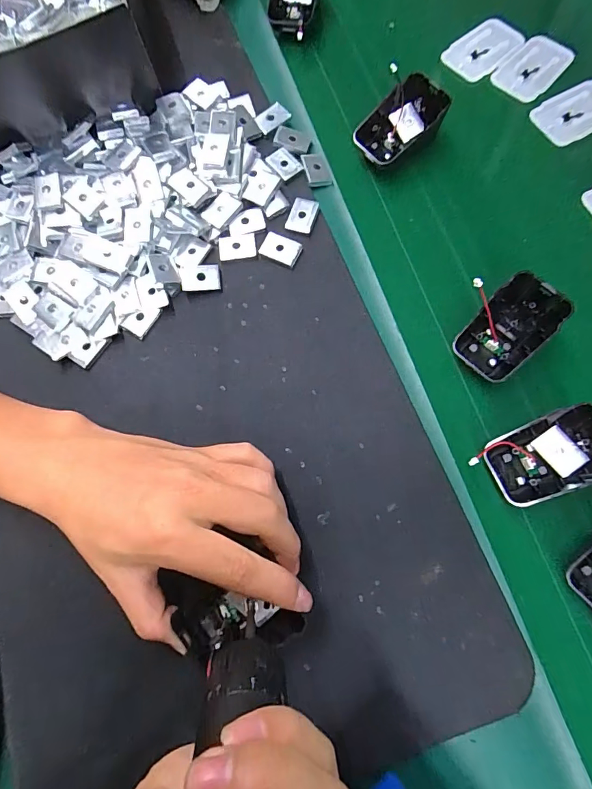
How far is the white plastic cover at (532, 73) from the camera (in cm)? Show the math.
Endpoints: (558, 42), (506, 94)
Actual size ≈ 6.4 cm
Size in pixels = √((558 − 506)² + (94 − 42)²) = 74 px
Focal length ≈ 420 px
Depth = focal length × actual size / size in pixels = 420 × 6.4 / 74 = 36.3 cm
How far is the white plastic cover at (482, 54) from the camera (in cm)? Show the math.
Endpoints: (455, 73), (507, 25)
Actual size ≈ 6.4 cm
Size in pixels = √((507 − 455)² + (73 − 25)²) = 71 px
Depth = focal length × actual size / size in pixels = 420 × 6.4 / 71 = 37.9 cm
